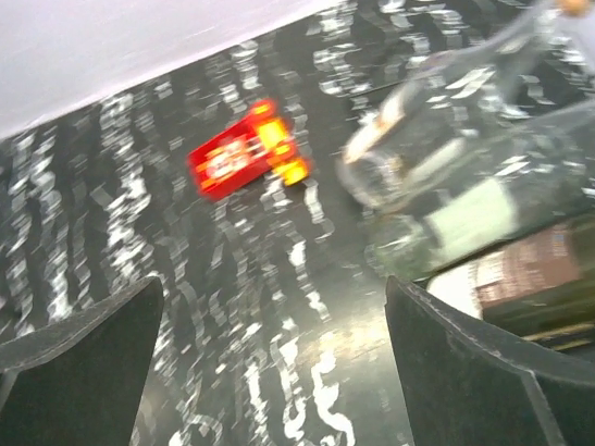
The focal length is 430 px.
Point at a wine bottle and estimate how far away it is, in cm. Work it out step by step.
Position in the image: (454, 102)
Edges: (449, 51), (504, 126)
Size in the image = √((504 − 449)² + (126 − 51)²) = 93 px
Actual size ≈ 8.0 cm
Depth = focal length × actual size / size in the image = 430 × 8.0 / 93 = 37.0 cm
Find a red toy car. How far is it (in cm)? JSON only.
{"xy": [258, 146], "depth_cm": 51.9}
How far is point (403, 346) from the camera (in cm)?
13.2
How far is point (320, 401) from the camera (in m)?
0.44
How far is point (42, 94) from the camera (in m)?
0.64
